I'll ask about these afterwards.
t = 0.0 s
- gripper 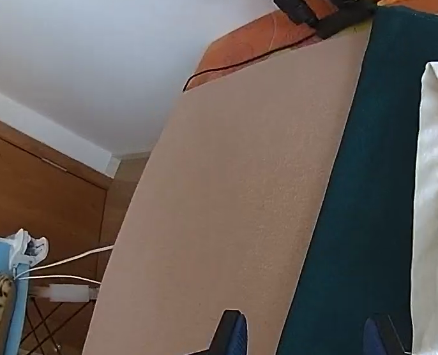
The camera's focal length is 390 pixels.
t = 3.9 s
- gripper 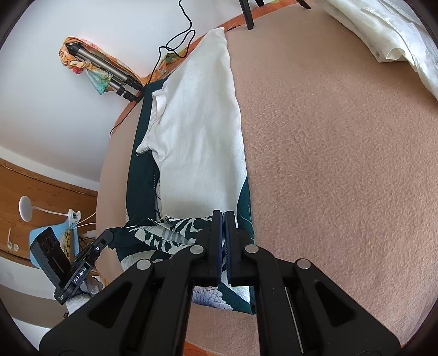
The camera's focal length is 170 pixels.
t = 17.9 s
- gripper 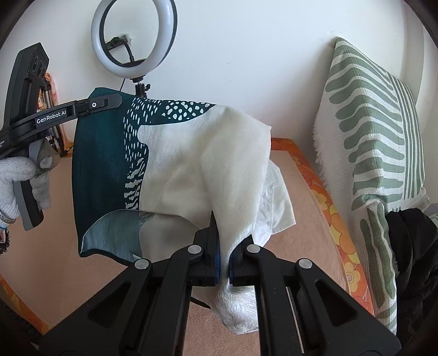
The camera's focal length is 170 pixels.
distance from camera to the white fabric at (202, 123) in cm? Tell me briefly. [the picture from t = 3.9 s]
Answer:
20.3 cm or so.
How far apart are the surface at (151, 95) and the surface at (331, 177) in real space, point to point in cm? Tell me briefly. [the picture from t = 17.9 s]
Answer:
Roughly 57.2 cm in a straight line.
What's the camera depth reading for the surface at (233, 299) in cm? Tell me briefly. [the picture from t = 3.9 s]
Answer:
Estimated at 10.0 cm.
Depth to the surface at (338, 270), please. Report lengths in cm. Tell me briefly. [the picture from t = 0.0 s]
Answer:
Estimated at 22.0 cm.
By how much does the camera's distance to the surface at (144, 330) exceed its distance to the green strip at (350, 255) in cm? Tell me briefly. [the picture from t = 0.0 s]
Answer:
Approximately 15.8 cm.
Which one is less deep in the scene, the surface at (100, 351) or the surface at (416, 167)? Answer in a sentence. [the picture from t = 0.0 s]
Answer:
The surface at (416, 167) sits closer.
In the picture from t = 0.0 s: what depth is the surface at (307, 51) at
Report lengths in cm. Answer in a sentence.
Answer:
I'd say 36.8 cm.
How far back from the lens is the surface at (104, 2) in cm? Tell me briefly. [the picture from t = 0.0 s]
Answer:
Depth: 61.2 cm.
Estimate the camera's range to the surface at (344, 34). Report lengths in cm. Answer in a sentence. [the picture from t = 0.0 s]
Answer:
The depth is 34.0 cm.
